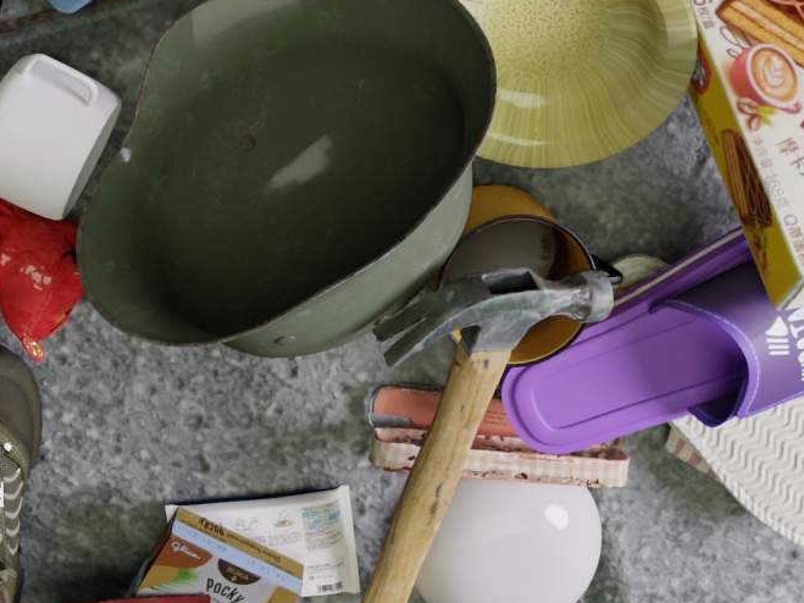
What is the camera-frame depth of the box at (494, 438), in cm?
79.3
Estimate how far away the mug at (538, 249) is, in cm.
74.2
